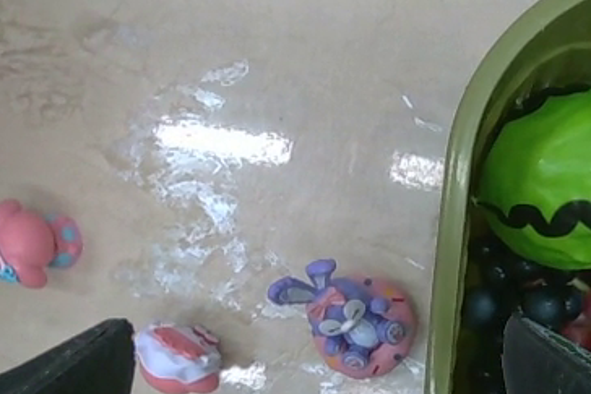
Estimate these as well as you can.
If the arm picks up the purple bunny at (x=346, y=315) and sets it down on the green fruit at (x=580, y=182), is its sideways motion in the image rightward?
Yes
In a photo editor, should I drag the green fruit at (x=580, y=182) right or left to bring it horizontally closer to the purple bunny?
Left
